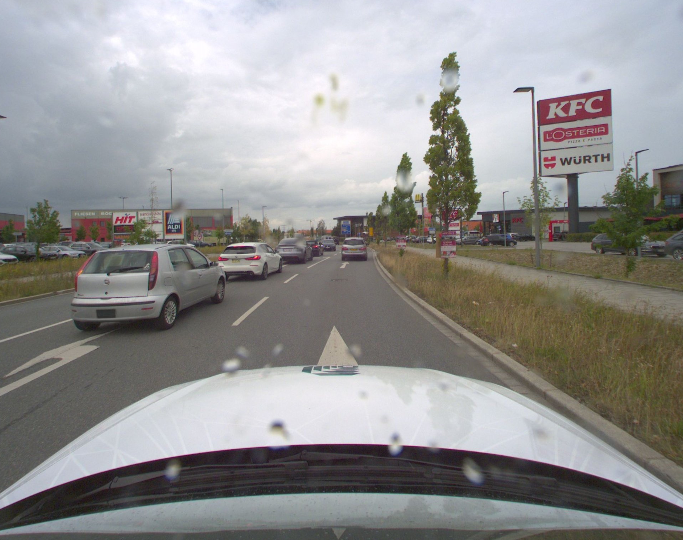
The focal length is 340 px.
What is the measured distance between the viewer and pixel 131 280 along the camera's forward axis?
5.47 m

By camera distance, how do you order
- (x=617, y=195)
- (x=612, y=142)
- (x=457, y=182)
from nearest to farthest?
(x=457, y=182) < (x=617, y=195) < (x=612, y=142)

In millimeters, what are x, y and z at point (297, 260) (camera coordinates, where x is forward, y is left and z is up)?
(20862, 2713, 595)

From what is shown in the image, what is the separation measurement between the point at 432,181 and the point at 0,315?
11.9 m

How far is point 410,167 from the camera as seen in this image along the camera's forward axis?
859 inches

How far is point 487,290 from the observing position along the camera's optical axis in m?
9.00

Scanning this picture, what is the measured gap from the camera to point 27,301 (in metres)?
9.90

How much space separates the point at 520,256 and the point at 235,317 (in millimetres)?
25206

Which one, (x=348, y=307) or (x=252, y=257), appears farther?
(x=252, y=257)

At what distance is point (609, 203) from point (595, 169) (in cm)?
3862

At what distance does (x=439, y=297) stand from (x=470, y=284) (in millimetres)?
2783

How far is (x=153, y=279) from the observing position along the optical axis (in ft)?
18.5

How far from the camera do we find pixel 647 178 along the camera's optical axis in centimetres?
1422

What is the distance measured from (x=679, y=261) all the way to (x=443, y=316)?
18.9 metres

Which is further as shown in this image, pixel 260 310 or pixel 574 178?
pixel 574 178

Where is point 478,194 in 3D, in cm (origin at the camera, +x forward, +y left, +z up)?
(1100, -433, 240)

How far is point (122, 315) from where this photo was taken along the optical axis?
5531mm

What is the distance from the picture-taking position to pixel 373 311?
7429mm

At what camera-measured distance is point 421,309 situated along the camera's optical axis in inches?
295

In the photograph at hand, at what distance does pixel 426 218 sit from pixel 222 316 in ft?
176

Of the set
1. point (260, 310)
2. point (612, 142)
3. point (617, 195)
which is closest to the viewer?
point (260, 310)

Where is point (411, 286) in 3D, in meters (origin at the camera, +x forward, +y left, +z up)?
(9.94, -1.96, -0.44)

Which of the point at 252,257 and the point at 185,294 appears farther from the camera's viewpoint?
the point at 252,257
